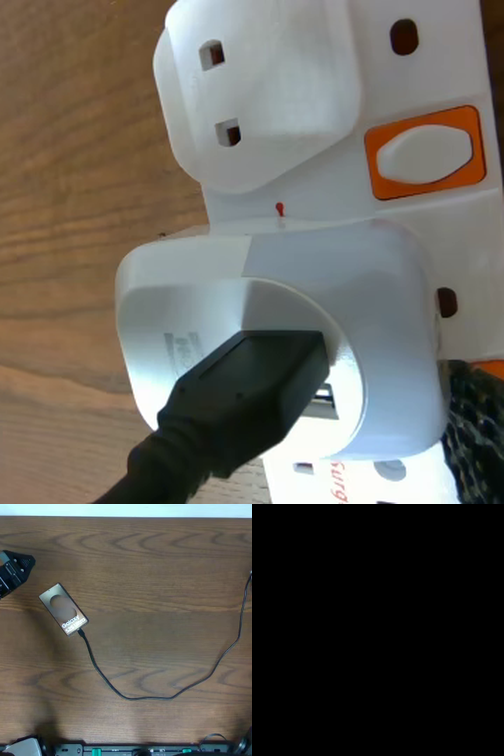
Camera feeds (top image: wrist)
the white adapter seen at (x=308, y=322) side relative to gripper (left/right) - Right
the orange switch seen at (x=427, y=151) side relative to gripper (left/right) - Right
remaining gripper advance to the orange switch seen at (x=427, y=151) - 0.020 metres
